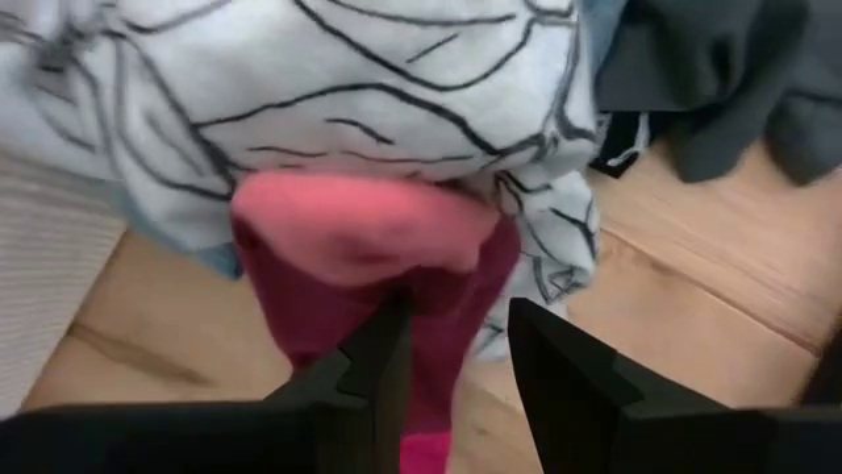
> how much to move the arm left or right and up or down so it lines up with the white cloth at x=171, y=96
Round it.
Move 6 centimeters left and 5 centimeters up to align with the white cloth.
